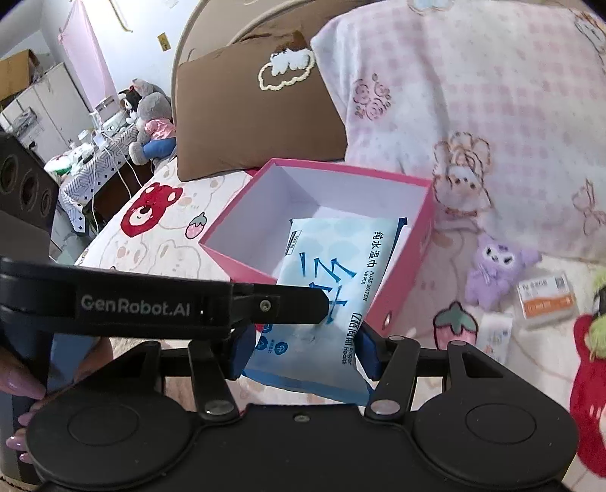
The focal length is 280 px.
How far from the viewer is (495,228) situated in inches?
13.24

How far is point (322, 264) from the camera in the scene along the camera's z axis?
0.454 feet

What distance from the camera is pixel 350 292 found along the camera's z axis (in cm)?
12.7

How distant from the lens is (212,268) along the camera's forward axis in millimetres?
532

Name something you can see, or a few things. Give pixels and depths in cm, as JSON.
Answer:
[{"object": "box", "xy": [227, 242], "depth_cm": 45.6}]

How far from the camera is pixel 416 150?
364 mm

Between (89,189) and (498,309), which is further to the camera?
(89,189)

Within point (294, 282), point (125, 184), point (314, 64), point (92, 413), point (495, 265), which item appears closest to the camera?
point (92, 413)

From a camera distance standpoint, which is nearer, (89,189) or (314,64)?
(314,64)

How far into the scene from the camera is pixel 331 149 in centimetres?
53.1

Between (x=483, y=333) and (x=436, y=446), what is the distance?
1.012ft

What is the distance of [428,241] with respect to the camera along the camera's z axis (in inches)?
14.94

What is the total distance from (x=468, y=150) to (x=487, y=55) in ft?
0.489

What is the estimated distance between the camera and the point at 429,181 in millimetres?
323

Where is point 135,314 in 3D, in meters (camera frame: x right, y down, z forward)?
(-0.038, 0.012, 0.057)

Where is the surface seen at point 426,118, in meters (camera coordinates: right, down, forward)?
(0.176, -0.204, 0.332)

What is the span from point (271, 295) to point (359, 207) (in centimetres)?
38.2

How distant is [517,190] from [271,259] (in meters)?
0.409
